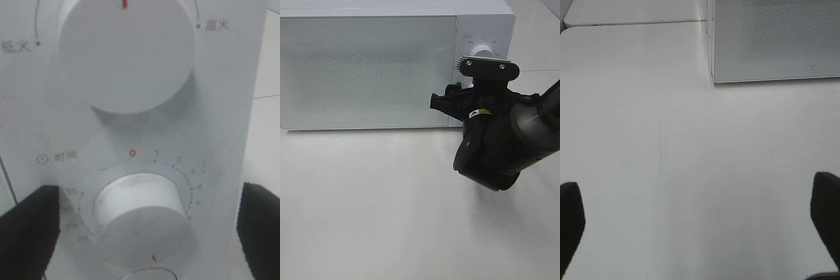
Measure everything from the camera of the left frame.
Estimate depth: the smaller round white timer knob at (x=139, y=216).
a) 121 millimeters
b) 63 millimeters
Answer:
a) 121 millimeters
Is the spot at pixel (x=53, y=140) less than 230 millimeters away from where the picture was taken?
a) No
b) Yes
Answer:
b) Yes
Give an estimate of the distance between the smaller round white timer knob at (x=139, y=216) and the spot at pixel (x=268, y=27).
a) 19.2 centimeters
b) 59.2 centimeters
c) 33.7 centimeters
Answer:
b) 59.2 centimeters
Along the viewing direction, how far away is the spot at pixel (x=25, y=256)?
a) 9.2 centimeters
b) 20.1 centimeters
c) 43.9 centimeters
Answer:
a) 9.2 centimeters
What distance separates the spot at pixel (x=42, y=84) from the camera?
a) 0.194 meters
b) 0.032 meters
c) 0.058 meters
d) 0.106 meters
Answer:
d) 0.106 meters
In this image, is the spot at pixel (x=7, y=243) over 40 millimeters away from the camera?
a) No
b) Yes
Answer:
b) Yes
